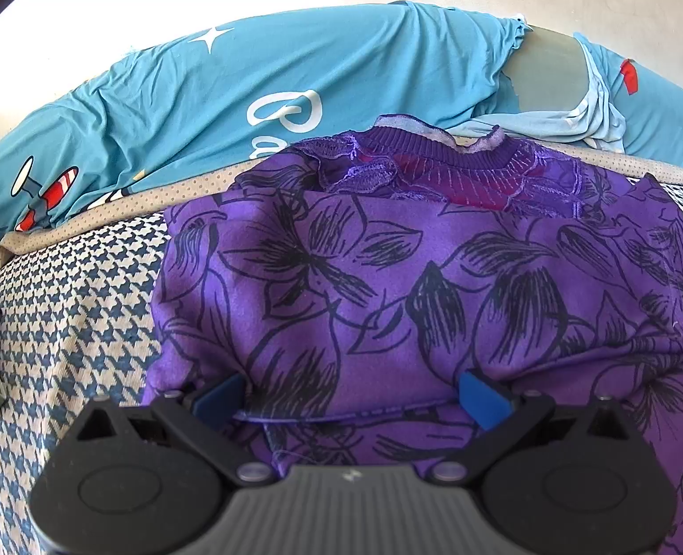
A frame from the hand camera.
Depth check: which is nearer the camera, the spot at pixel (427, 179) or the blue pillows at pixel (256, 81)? spot at pixel (427, 179)
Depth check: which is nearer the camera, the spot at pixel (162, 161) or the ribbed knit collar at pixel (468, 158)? ribbed knit collar at pixel (468, 158)
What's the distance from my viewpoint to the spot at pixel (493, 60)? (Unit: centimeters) 26.9
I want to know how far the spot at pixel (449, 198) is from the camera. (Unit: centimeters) 22.9
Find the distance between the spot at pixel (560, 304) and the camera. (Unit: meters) 0.144
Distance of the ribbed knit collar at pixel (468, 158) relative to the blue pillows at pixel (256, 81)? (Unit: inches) 8.6
